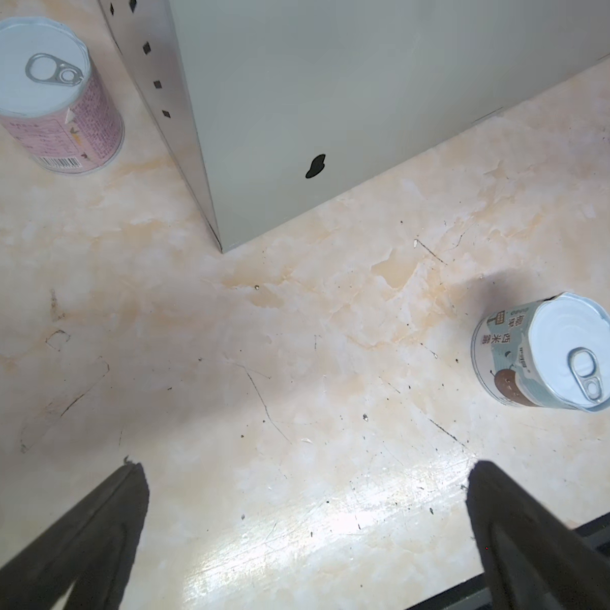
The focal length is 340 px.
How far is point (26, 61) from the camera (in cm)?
22.1
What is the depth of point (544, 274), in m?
0.313
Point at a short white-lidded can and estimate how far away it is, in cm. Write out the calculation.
Position in the image: (28, 68)
Edge pixels: (8, 131), (89, 55)
Apparent size = √((89 - 8)² + (131 - 55)²) = 111 px
Actual size ≈ 7.1 cm
Depth = focal length × actual size / apparent size = 340 × 7.1 / 111 = 21.7 cm
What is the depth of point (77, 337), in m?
0.243
